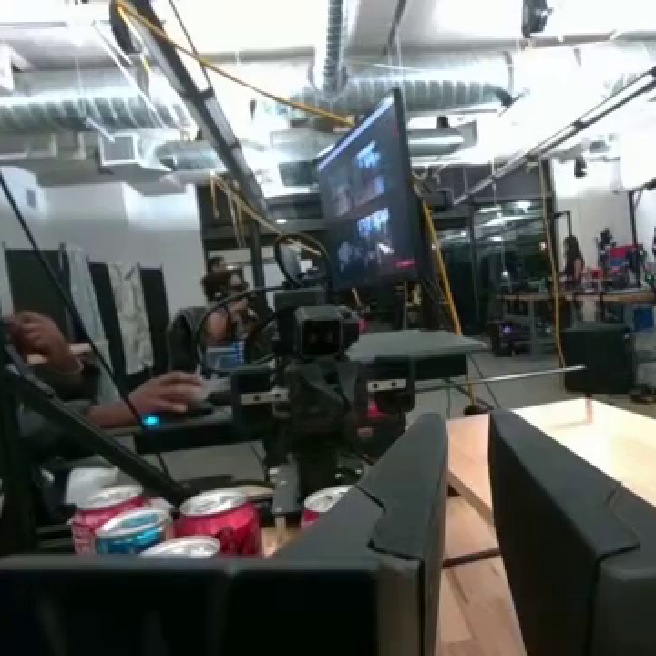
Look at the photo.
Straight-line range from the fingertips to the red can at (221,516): 40.8 cm.
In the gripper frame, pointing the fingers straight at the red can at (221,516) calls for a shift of 16.4 cm left and 24.3 cm down.
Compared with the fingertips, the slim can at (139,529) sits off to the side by 20.7 cm left.
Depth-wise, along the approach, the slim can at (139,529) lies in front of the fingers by 24.4 cm.
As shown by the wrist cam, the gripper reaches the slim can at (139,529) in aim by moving down.
